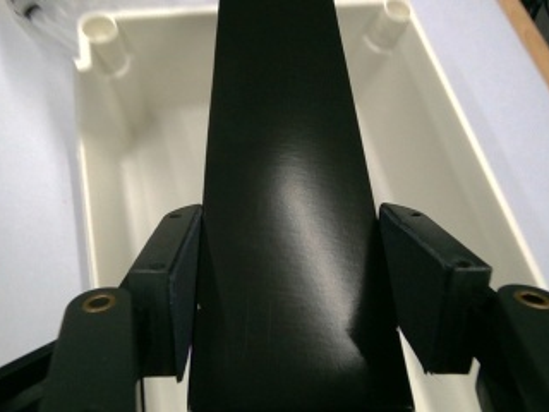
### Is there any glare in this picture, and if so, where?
Yes, on the glossy black surface

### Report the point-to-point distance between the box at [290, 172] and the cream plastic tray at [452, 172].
15.2cm

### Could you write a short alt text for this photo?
A robotic gripper holds a shiny black object over a cream plastic container.

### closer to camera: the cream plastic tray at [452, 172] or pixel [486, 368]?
pixel [486, 368]

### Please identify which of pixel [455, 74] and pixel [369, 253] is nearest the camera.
pixel [369, 253]

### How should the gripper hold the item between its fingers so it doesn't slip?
Firmly and evenly from both sides

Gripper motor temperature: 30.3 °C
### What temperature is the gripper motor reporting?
30.3 °C

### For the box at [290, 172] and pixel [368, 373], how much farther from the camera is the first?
2.3cm

